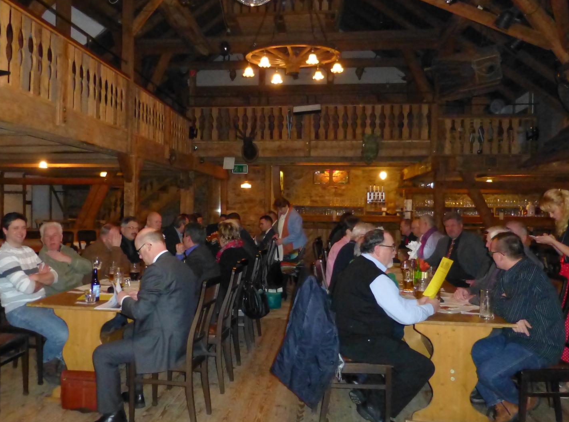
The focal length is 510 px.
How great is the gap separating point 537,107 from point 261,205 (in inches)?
296

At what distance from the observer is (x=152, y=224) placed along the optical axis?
666 centimetres

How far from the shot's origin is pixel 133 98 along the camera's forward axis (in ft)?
25.4

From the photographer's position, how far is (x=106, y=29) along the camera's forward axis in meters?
11.0

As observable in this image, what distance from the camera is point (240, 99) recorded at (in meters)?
14.8

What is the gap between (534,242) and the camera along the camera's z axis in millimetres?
9696

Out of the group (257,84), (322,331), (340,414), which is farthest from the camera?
(257,84)

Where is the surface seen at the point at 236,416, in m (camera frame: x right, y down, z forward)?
(-0.34, 1.47, 3.61)

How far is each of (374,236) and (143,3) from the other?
8997 mm

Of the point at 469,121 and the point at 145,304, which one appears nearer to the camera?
the point at 145,304

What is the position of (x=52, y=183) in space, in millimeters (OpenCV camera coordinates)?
(-5826, -687, 12861)

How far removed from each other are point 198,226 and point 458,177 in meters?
7.62

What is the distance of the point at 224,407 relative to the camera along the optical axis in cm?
377

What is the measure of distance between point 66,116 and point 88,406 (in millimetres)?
3424

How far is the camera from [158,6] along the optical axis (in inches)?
341

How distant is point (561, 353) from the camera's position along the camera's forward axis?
3.20 meters

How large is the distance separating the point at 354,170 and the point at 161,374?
1105cm

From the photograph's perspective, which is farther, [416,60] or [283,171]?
[283,171]

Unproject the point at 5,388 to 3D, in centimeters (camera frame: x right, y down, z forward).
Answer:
(-222, 141, 407)

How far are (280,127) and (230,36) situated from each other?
2.39 m

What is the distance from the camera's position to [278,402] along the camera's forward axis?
3.88 m

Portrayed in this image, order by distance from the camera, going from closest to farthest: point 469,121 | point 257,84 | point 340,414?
point 340,414
point 469,121
point 257,84

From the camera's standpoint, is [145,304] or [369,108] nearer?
[145,304]
